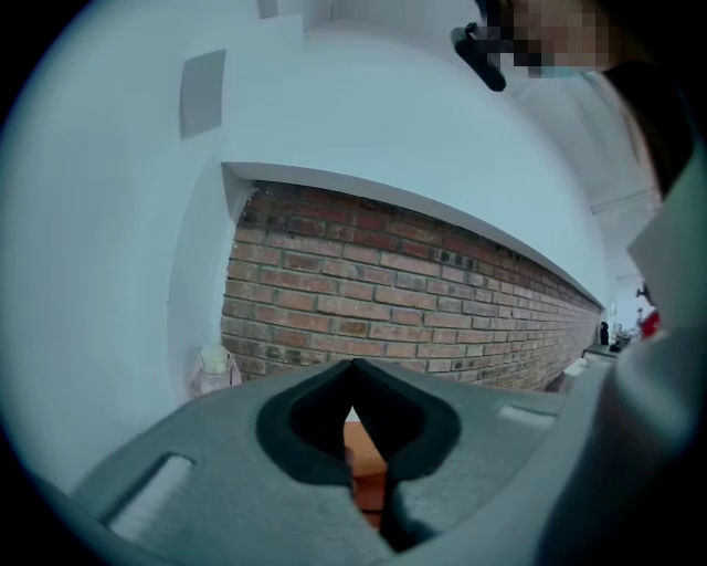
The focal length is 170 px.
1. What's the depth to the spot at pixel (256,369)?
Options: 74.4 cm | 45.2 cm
45.2 cm
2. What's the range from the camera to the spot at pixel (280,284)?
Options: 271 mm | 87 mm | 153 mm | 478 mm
478 mm
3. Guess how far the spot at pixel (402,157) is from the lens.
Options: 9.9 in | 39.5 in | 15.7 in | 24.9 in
15.7 in
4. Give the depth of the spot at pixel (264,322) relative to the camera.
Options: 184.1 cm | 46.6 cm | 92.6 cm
46.6 cm
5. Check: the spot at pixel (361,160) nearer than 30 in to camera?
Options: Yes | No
Yes
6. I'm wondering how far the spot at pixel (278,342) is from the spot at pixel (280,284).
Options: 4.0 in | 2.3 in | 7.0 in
7.0 in
